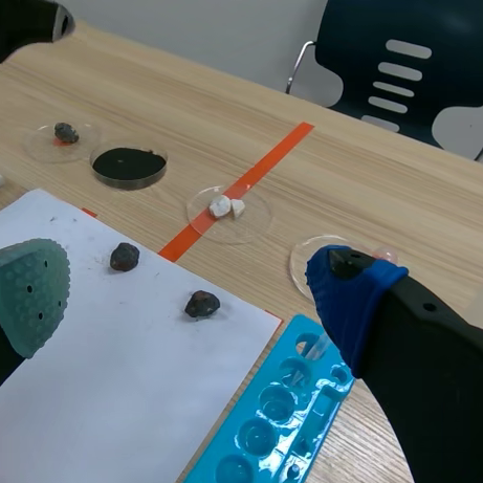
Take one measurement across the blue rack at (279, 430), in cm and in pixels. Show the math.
True size ≈ 5.4 cm
Opposite edges: (234, 405), (314, 459)
Size in pixels = √((314 − 234)² + (459 − 405)²) = 97 px
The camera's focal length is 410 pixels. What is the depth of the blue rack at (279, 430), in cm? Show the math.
Distance = focal length × true size / size in pixels = 410 × 5.4 / 97 = 22.8 cm
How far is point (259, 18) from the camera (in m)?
1.104
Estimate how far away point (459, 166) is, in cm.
53.9
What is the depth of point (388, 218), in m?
0.455
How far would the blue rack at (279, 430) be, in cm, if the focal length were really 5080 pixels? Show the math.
Distance = focal length × true size / size in pixels = 5080 × 5.4 / 97 = 282.8 cm
